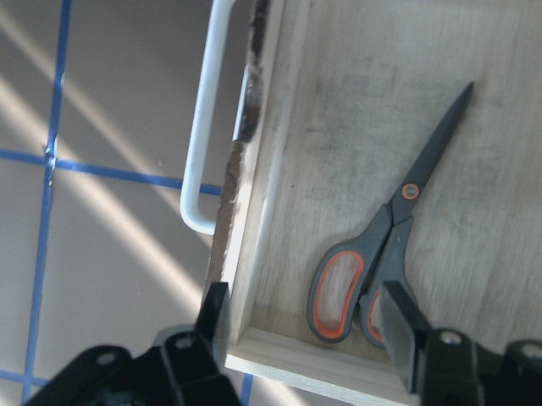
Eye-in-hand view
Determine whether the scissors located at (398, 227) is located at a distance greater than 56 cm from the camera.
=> nope
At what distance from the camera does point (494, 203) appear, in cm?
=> 25.6 cm
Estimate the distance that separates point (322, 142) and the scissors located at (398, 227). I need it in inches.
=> 3.0 in
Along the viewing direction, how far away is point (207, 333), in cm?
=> 11.0 cm
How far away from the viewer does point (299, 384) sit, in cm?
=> 24.1 cm
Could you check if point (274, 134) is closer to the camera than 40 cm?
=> yep
